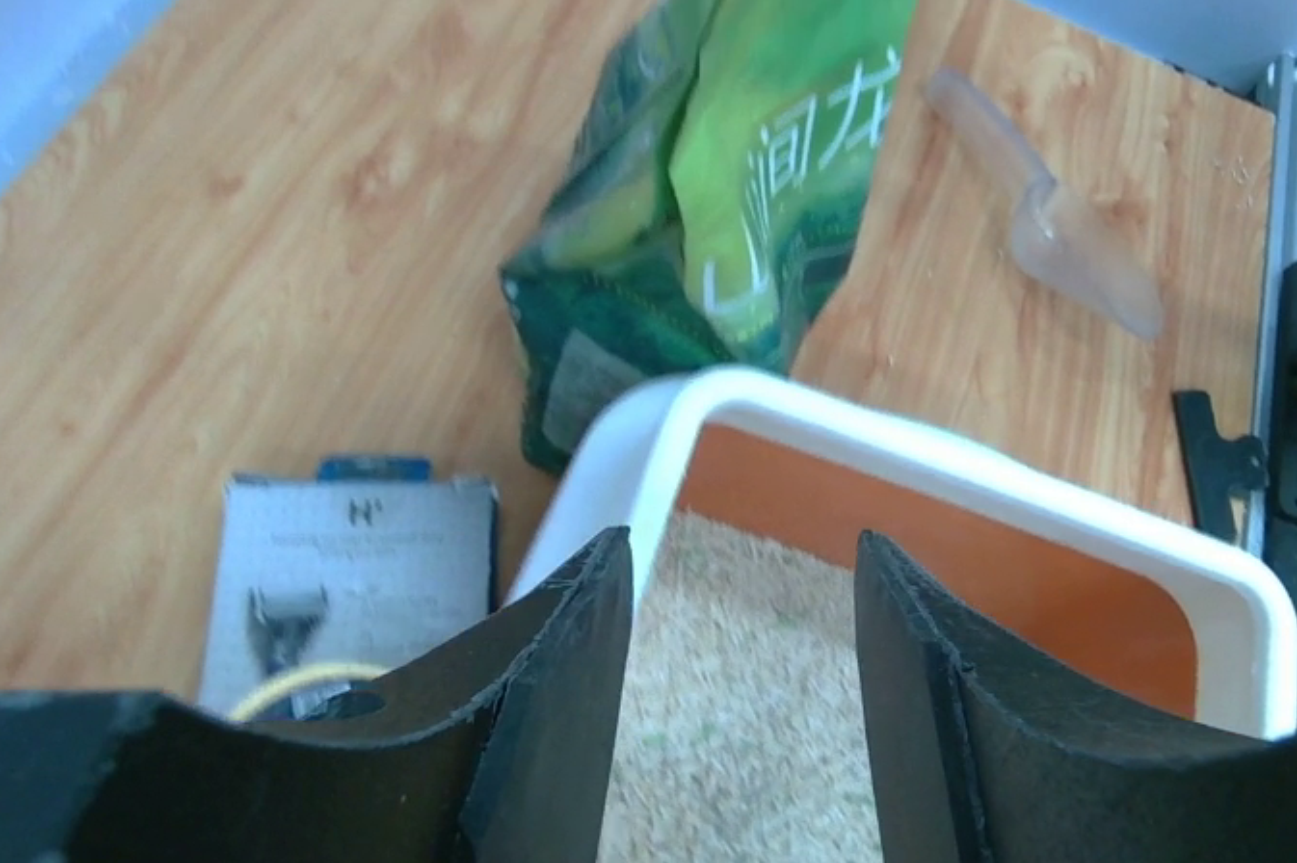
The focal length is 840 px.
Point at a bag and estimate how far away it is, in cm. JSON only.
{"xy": [737, 56], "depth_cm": 24.6}
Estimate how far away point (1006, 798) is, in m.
0.063
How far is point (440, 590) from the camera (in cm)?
36.6
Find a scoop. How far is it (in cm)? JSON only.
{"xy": [1066, 245], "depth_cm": 55.6}
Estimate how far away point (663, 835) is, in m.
0.368
